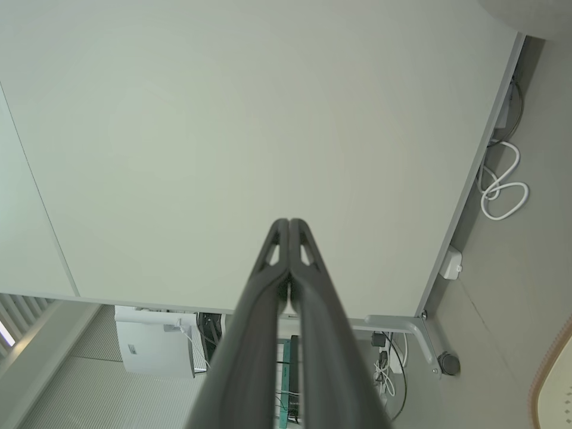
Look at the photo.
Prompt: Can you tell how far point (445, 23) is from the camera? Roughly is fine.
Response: 56cm

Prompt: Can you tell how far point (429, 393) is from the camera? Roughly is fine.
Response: 100cm

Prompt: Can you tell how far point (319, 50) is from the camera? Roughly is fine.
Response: 60cm

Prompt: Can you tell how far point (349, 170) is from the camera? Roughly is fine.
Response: 73cm

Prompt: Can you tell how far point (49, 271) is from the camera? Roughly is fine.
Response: 94cm

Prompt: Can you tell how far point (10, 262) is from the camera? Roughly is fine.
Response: 93cm

